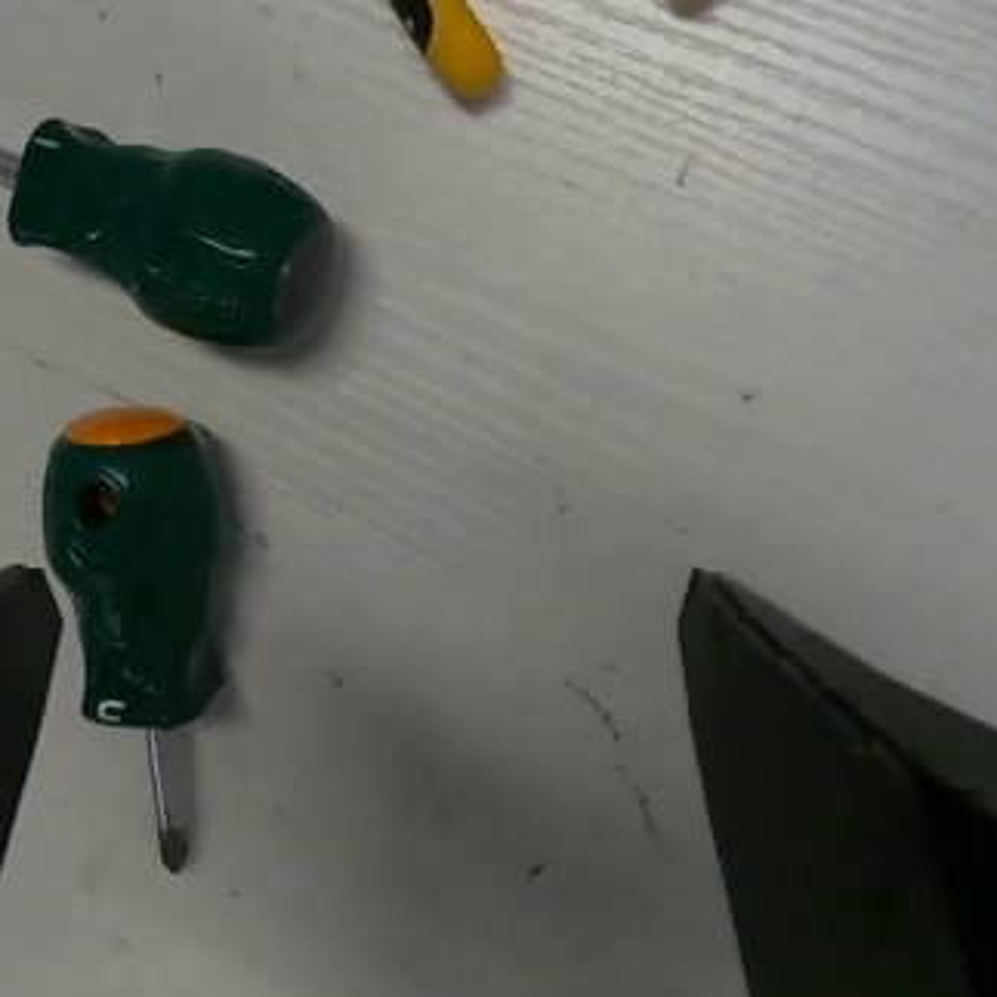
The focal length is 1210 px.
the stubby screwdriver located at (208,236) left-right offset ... 30 mm to the left.
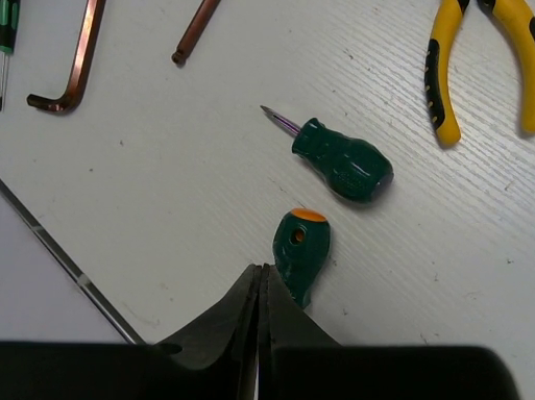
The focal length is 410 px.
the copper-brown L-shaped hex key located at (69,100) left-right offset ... 160 mm to the left.
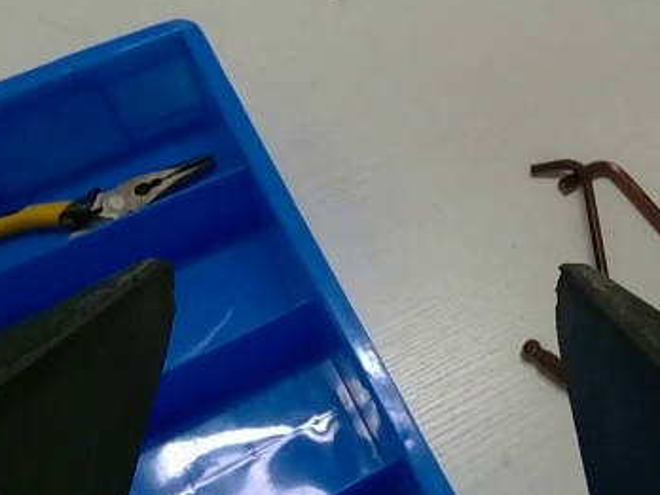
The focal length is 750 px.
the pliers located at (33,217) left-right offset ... 196 mm to the left.
